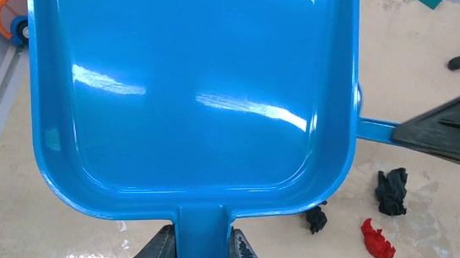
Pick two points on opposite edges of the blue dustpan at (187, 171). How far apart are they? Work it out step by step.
Real size ≈ 10.9 cm
Endpoints: (41, 171), (347, 171)
Size in pixels = 347 - 41 = 306 px
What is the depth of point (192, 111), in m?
0.146
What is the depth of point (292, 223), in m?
0.447
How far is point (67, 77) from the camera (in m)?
0.137
